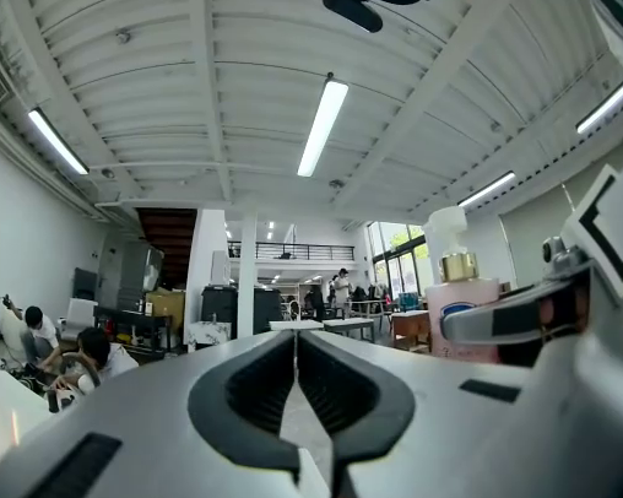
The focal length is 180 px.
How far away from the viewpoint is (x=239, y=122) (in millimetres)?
1672

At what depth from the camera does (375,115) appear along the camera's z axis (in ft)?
5.575

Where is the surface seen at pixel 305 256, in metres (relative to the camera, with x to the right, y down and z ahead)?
(-0.146, 0.217, 4.956)

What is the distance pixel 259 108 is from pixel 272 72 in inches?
16.33

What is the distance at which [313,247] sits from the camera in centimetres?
522.0

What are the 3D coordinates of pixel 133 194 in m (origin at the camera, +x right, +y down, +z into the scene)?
(-3.086, -0.929, 2.312)

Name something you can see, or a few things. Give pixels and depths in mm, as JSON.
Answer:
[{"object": "bottle", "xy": [461, 306], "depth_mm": 133}]

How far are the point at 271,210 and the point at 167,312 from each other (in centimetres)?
230.8

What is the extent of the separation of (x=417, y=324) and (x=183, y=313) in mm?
3906

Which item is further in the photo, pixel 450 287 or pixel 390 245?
pixel 390 245

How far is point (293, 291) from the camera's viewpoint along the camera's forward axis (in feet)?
16.743

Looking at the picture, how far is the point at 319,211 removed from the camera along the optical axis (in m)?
3.393

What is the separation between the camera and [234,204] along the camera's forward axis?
2.907 m

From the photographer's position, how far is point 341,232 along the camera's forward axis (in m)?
5.480

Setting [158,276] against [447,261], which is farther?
[158,276]

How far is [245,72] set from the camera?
1.159 metres

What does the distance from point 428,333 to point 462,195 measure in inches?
108.42

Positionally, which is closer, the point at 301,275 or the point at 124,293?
the point at 124,293
